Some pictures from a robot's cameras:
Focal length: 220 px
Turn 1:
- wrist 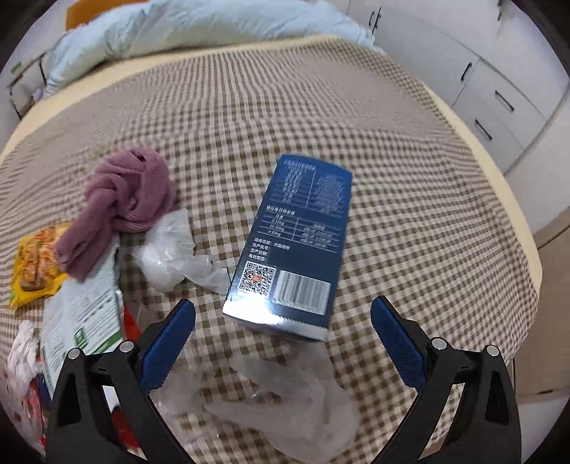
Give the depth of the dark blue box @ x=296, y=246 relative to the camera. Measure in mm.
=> Maybe 120 millimetres.
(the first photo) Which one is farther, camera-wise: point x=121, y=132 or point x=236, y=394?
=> Point x=121, y=132 is the more distant one.
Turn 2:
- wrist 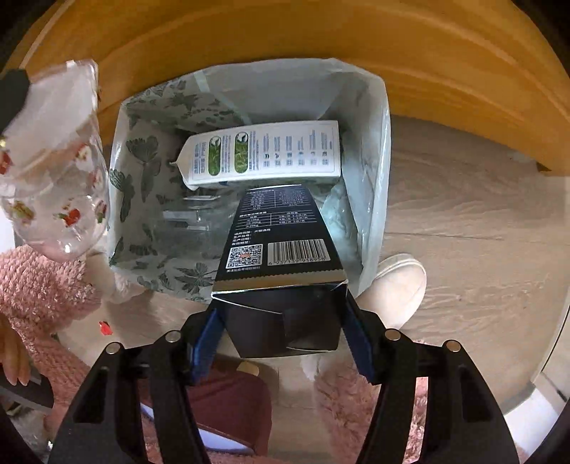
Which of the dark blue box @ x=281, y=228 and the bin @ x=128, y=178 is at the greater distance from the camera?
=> the bin
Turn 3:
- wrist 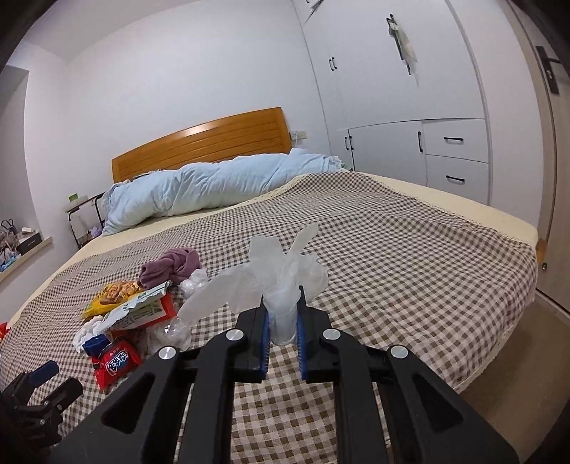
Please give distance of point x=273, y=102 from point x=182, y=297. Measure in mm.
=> About 2098 millimetres.
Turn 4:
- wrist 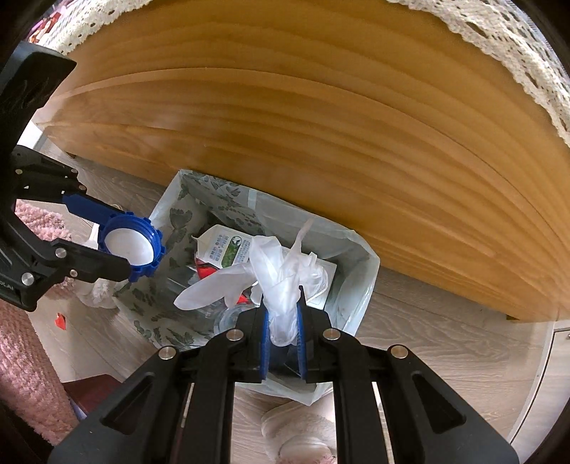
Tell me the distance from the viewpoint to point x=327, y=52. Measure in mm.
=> I'd say 70 millimetres.
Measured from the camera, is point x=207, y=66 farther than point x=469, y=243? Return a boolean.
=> false
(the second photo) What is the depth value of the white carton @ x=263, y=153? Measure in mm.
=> Approximately 244 millimetres.
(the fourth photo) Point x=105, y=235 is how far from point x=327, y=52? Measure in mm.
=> Straight line: 171 millimetres.
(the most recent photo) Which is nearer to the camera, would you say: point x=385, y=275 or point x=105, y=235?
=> point x=105, y=235
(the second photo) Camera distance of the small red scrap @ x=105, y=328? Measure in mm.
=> The small red scrap @ x=105, y=328 sits about 457 millimetres away.
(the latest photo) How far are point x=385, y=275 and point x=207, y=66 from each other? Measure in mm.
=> The distance is about 426 millimetres.
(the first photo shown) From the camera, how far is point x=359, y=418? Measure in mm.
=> Point x=359, y=418 sits about 120 millimetres away.
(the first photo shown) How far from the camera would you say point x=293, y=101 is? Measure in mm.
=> I'd say 279 millimetres.
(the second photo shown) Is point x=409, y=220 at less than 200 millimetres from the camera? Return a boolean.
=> false
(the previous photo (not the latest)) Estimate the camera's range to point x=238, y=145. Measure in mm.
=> Estimated at 1858 millimetres.
